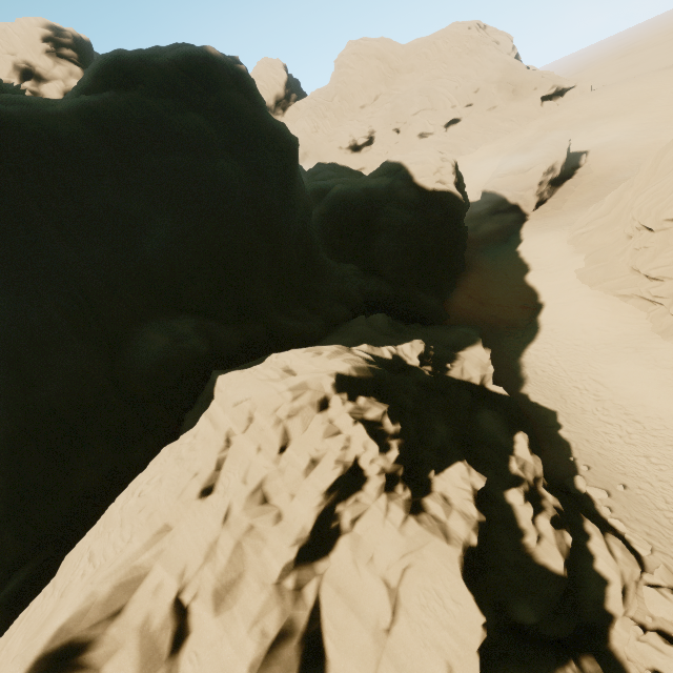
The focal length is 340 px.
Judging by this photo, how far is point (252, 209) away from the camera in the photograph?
20656mm

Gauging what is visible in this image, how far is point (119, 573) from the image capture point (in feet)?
25.8

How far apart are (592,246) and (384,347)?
19998 mm

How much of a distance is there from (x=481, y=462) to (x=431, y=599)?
666 centimetres

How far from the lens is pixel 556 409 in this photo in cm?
1925

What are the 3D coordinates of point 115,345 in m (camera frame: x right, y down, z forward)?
(-11.53, 0.47, 17.53)

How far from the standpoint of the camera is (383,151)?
212ft

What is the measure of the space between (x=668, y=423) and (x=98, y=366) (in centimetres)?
2801

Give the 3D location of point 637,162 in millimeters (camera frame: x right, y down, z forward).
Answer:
(31476, -18182, 35156)

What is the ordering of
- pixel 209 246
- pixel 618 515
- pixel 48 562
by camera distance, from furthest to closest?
pixel 209 246 > pixel 618 515 > pixel 48 562

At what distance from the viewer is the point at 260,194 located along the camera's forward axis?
21.1 metres

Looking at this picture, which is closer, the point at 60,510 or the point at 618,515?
the point at 60,510

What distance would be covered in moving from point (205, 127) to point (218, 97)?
9.04 feet

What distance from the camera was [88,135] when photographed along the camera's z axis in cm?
1967

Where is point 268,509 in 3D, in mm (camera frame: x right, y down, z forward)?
(-1866, 4759, 9258)

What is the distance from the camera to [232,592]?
812 cm

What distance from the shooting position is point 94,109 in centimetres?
2017

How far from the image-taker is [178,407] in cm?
1731

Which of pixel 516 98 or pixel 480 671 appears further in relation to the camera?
pixel 516 98

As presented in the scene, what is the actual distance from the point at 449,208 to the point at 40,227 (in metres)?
28.7

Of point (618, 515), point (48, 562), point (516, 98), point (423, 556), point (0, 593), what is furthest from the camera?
point (516, 98)

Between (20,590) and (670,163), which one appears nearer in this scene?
(20,590)

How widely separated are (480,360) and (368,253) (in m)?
15.4
